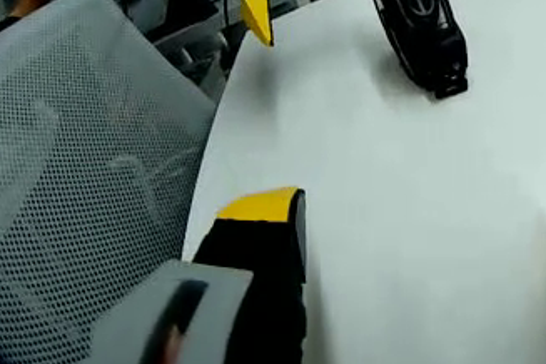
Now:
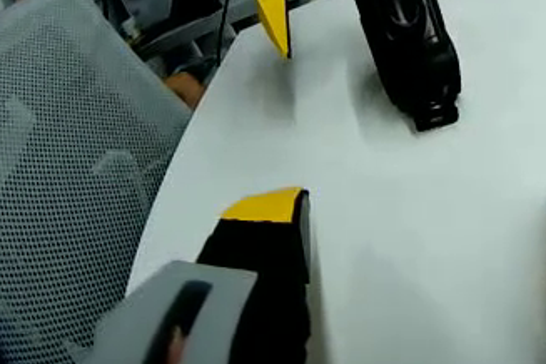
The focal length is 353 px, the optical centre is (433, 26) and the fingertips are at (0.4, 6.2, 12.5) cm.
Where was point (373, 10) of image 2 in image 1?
[394, 3]
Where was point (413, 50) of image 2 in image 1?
[427, 35]
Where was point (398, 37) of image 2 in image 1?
[417, 24]
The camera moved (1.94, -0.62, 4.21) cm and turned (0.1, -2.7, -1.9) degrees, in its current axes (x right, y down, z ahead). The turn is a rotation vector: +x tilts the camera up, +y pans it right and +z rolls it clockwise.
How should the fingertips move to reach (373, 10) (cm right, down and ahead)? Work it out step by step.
Same point in image 1: (394, 3)
Lens distortion: small
Corrected for the turn = (394, 3) rotated by (-0.1, 2.7, 1.9) degrees = (412, 3)
Parallax in x = 412 - 373 = 39 px
Pixels from centre = 412 - 433 = -21 px
Depth = (focal length · move right - pixels from centre · move ahead) / parallax = (353 · 1.94 - (-21) · 4.21) / 39 = (684.82 - (-88.41)) / 39 = 773.23 / 39 = 19.8 cm
Right of the camera = (x - centre x) · depth / focal length = (373 - 433) · 19.8 / 353 = -3.4 cm
Down from the camera = (y - centre y) · depth / focal length = (10 - 26) · 19.8 / 353 = -0.9 cm
Offset = (right, down, depth) - fingertips = (-3.4, -0.9, 19.8) - (0.4, 6.2, 12.5) = (-3.8, -7.1, 7.3) cm
Would the fingertips close on that exact spot? no
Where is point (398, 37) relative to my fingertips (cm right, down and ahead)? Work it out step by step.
Same point in image 1: (417, 24)
Lens distortion: small
Corrected for the turn = (417, 24) rotated by (-0.1, 2.7, 1.9) degrees = (434, 24)
Parallax in x = 434 - 398 = 36 px
Pixels from centre = 434 - 433 = 1 px
Depth = (focal length · move right - pixels from centre · move ahead) / parallax = (353 · 1.94 - 1 · 4.21) / 36 = (684.82 - 4.21) / 36 = 680.61 / 36 = 18.9 cm
Right of the camera = (x - centre x) · depth / focal length = (398 - 433) · 18.9 / 353 = -1.9 cm
Down from the camera = (y - centre y) · depth / focal length = (37 - 26) · 18.9 / 353 = 0.6 cm
Offset = (right, down, depth) - fingertips = (-1.9, 0.6, 18.9) - (0.4, 6.2, 12.5) = (-2.3, -5.6, 6.4) cm
Would the fingertips close on that exact spot? no
